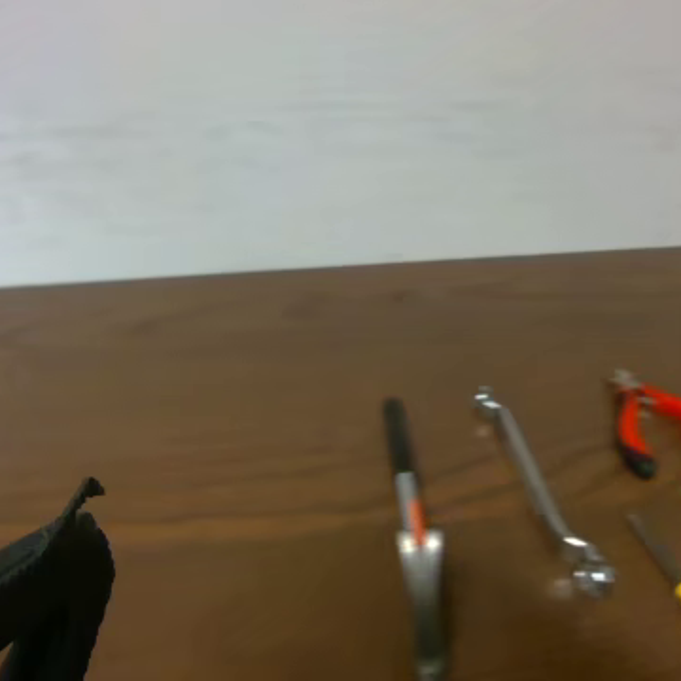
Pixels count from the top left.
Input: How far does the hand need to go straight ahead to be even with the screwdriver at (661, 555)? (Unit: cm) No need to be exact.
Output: 16 cm.
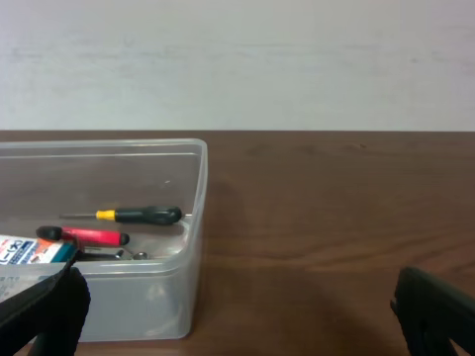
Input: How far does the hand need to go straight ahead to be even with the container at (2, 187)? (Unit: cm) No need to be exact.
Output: 25 cm.
